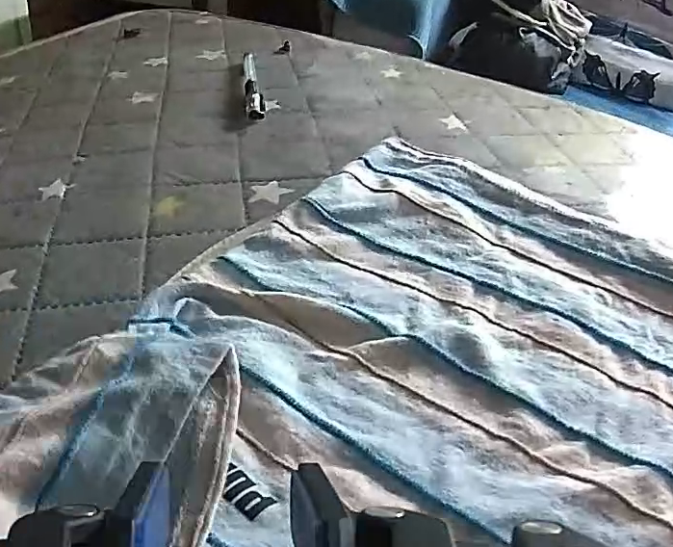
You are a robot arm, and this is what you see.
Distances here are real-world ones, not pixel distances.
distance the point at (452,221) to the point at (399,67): 10.8 inches
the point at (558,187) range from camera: 17.5 inches
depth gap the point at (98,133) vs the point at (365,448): 8.9 inches
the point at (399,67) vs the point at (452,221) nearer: The point at (452,221)
